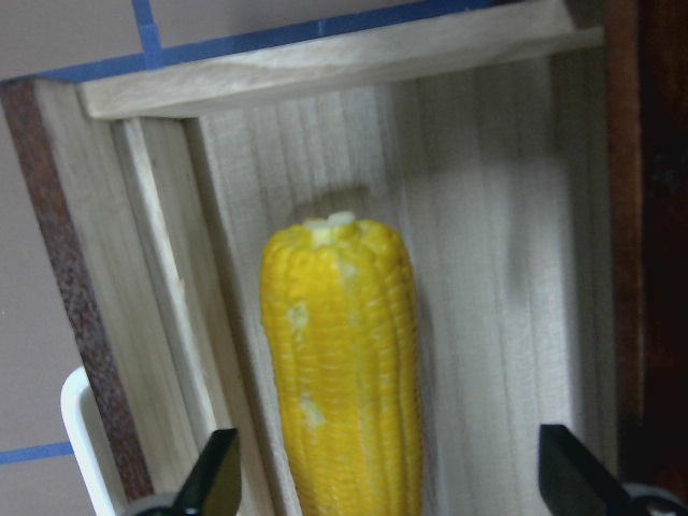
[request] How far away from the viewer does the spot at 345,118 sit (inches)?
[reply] 7.3 in
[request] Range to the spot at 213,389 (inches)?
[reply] 7.2 in
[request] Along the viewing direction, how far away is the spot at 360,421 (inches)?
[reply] 6.0 in
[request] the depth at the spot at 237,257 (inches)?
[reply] 7.8 in
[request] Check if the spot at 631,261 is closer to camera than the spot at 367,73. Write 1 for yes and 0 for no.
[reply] 1
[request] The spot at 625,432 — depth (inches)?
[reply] 4.9 in
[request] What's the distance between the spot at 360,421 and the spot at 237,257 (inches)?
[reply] 3.3 in
